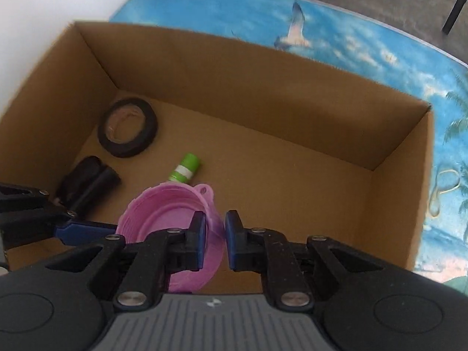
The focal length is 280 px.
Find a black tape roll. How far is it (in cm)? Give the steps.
Location: (126, 107)
Opposite edges: (107, 150), (149, 104)
Size in the image = sqrt((149 - 107)**2 + (150 - 104)**2) = 62 px
Real size ~ 6.4 cm
Depth = focal length * real size / size in the image = 280 * 6.4 / 62 = 28.9 cm
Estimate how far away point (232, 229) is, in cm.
11.3
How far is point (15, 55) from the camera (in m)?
0.655
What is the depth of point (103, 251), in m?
0.080
